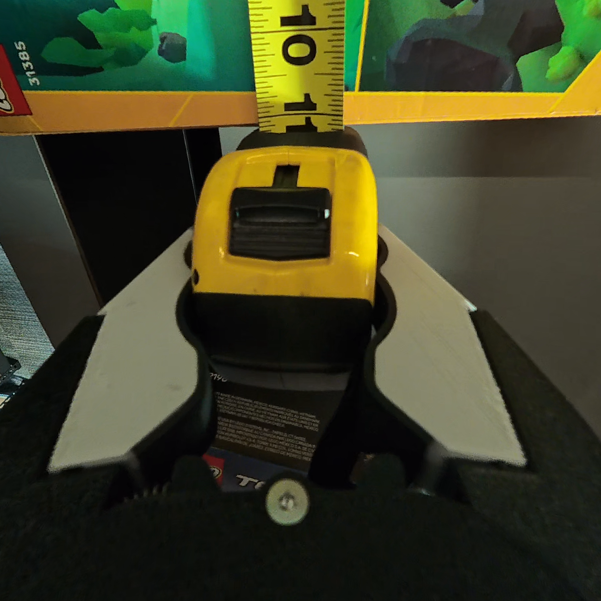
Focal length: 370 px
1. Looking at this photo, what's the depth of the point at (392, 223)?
Approximately 21.1 centimetres.
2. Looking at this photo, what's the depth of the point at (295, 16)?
Approximately 10.5 centimetres.
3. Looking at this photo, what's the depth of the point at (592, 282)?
Approximately 21.5 centimetres.
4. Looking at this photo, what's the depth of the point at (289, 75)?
Approximately 11.6 centimetres.
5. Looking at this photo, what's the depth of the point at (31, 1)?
Approximately 11.5 centimetres.
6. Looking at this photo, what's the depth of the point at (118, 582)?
Approximately 4.7 centimetres.
